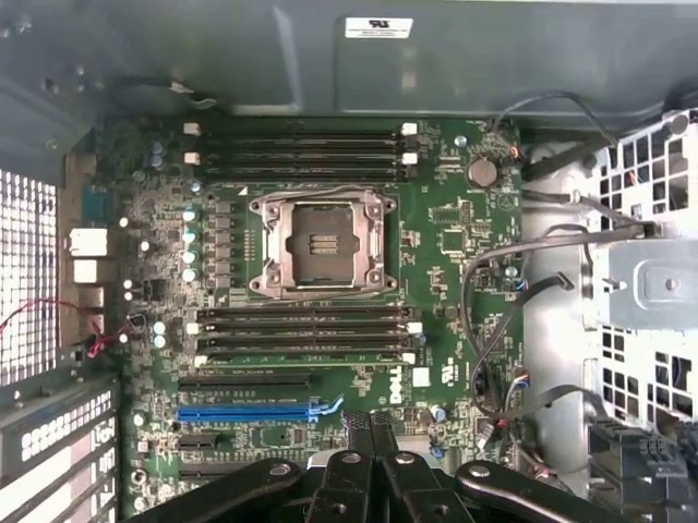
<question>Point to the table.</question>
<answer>table not visible</answer>
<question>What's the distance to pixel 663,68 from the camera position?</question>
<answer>approx. 241mm</answer>
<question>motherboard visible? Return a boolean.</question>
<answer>true</answer>
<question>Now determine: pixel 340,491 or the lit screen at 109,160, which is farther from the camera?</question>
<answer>not in this picture</answer>
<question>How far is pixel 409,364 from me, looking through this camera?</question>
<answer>approx. 310mm</answer>
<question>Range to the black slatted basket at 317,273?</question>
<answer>can't see any black slatted basket</answer>
